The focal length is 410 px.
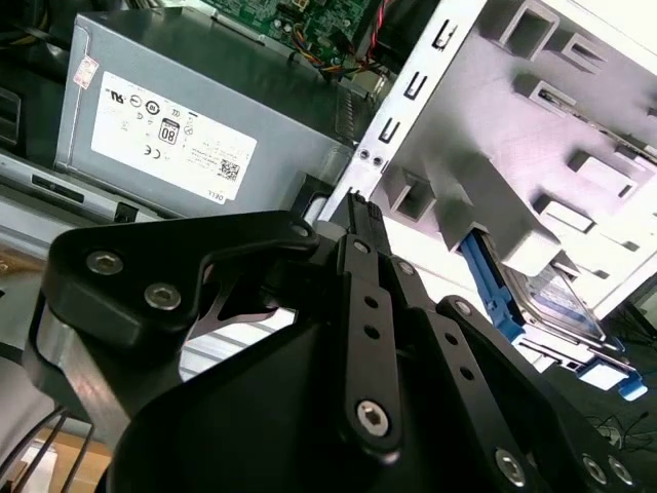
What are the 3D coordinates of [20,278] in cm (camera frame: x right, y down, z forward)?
(-33.3, 3.7, 43.5)

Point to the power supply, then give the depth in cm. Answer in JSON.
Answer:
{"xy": [196, 135], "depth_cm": 20.3}

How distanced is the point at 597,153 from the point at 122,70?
0.371 meters

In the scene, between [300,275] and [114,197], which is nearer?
[300,275]

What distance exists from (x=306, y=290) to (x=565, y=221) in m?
0.353

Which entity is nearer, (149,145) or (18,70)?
(149,145)

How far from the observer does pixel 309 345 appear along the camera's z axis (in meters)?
0.084

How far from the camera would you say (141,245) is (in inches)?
3.26

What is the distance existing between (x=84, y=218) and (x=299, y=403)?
20.1 cm

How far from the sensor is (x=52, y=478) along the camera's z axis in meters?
0.847

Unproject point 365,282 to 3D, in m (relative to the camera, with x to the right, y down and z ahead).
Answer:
(0.010, 0.010, 0.102)

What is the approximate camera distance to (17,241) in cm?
43.4

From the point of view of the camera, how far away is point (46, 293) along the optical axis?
2.85 inches

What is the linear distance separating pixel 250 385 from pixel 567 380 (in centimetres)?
194.1

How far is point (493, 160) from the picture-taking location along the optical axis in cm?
36.1

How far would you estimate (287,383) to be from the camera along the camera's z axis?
7.3 centimetres

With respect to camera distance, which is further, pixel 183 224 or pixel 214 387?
pixel 183 224

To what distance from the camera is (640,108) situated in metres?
0.331
